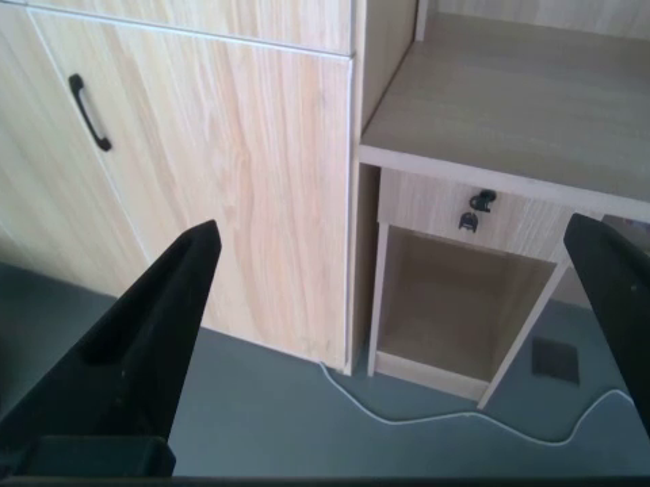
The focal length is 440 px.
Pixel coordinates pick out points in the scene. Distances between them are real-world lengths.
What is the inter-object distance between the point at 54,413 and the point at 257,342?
999 millimetres

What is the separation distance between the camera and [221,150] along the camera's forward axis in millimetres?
649

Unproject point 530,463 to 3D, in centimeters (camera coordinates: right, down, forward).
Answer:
(43.7, 46.9, 93.4)

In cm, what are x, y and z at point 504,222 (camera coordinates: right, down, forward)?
(23.7, -2.7, 58.6)

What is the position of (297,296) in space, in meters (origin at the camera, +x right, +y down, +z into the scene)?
(-0.050, 0.101, 0.851)

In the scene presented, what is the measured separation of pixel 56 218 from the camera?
952mm

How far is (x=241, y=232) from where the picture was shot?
76.7 centimetres

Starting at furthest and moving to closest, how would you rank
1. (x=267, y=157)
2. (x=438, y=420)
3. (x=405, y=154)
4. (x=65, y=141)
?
(x=438, y=420) → (x=65, y=141) → (x=267, y=157) → (x=405, y=154)

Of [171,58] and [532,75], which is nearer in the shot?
[171,58]

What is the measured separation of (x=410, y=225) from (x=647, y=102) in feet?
1.251

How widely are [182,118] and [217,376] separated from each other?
66.0 centimetres

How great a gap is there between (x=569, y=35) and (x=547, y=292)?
44.6 centimetres

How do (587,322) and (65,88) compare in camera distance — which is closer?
(65,88)

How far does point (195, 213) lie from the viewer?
77.1 centimetres

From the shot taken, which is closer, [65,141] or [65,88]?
[65,88]

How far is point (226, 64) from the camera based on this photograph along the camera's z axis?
0.546 metres

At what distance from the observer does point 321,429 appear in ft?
3.249

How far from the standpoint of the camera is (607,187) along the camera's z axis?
0.506m

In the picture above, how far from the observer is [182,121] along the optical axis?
63.3 cm

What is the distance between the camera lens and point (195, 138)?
64.8 centimetres

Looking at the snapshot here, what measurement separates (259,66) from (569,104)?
1.402 feet

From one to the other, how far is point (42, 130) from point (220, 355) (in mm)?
608

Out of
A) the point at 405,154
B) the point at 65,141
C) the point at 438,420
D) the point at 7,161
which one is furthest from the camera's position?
the point at 438,420
